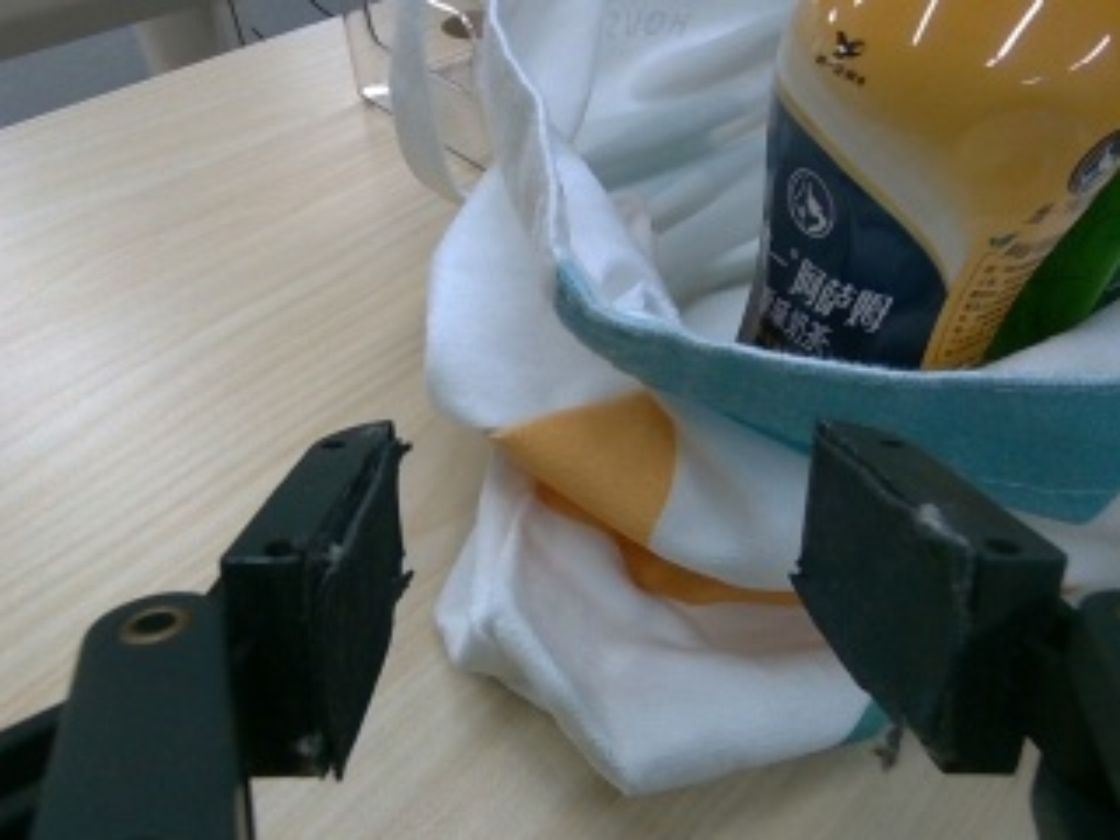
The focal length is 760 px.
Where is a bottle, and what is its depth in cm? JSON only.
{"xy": [960, 106], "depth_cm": 11.5}
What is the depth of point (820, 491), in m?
0.092
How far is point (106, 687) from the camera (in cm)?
5.9
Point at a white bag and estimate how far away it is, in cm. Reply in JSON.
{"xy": [617, 603], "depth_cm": 17.5}
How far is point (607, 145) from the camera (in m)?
0.280
